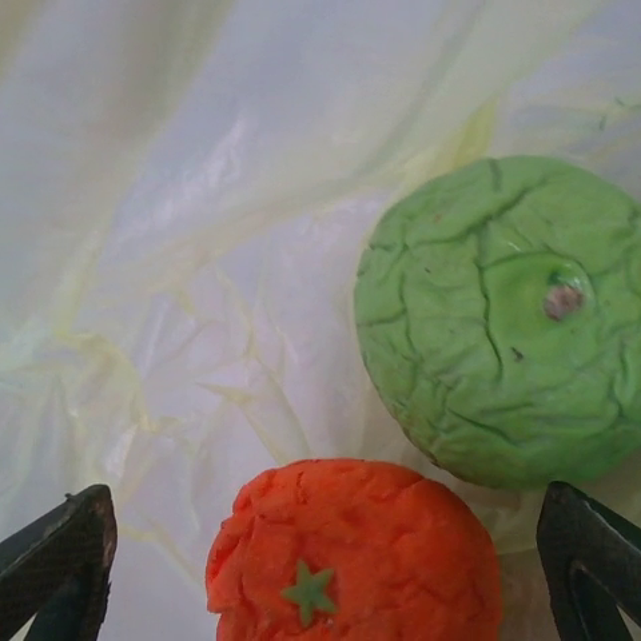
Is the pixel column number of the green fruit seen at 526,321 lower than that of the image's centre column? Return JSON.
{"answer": "no"}
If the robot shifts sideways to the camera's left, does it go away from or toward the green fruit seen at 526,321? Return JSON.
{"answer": "away from"}
